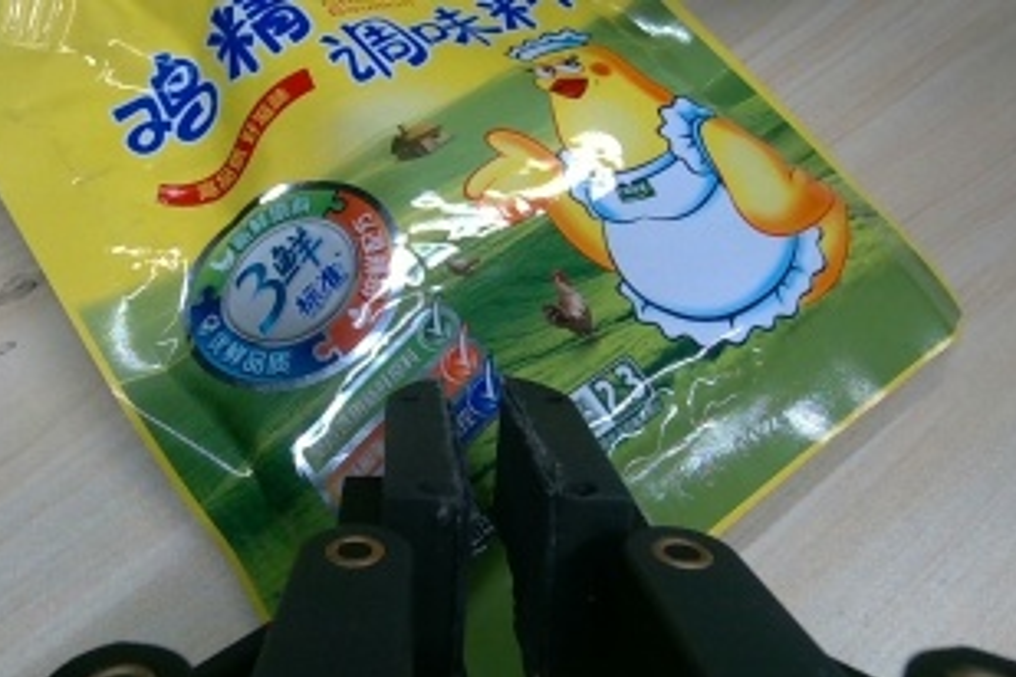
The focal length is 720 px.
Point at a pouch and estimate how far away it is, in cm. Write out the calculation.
Location: (438, 211)
Edge pixels: (67, 307), (955, 307)
Size in pixels = 955 − 67 = 888 px
Physical size ≈ 16.6 cm
Distance from the camera = focal length × physical size / size in pixels = 720 × 16.6 / 888 = 13.5 cm
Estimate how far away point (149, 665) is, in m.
0.06
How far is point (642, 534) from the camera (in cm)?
7.2
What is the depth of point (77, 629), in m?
0.12
